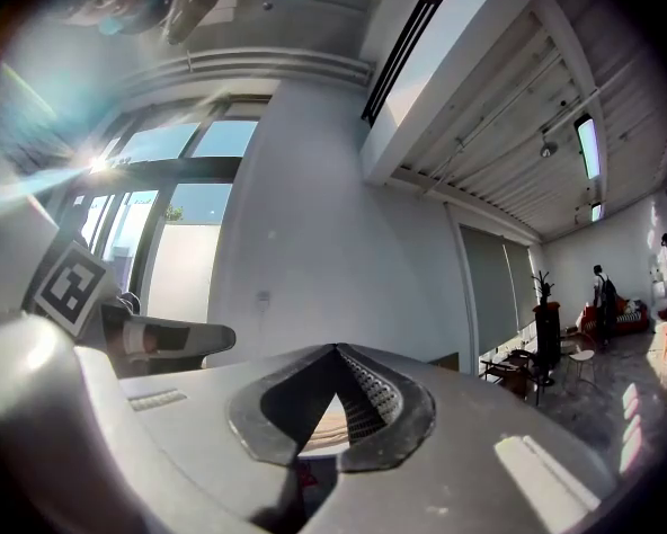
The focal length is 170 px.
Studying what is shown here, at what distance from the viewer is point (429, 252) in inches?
59.68

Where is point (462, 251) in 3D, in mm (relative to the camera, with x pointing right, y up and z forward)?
(1443, 163, 1627)

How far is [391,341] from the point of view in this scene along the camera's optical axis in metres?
1.193

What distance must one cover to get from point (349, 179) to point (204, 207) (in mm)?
1412

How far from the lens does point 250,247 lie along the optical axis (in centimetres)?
112.2

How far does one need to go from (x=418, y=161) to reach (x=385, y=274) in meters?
1.249

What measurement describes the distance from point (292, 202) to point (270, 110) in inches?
55.49

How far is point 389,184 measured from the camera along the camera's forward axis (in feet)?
5.168

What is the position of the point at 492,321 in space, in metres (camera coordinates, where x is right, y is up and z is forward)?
(2.252, -0.798, 1.822)

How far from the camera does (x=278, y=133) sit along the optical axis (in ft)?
4.724

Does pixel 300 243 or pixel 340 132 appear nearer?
pixel 300 243

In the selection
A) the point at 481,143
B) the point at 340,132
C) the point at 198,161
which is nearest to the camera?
the point at 481,143

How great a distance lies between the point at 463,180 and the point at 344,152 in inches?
58.96

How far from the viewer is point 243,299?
1034 millimetres

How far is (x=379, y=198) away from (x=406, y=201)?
33.5cm

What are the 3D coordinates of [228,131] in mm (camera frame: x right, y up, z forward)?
(-1431, 1806, 1706)

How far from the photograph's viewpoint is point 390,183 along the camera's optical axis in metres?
1.557

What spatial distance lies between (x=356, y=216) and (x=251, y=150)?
3.831 feet

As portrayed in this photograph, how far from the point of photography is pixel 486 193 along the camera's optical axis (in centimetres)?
178.8

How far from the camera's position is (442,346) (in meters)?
1.297

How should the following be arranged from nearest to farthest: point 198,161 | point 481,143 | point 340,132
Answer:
point 481,143
point 198,161
point 340,132
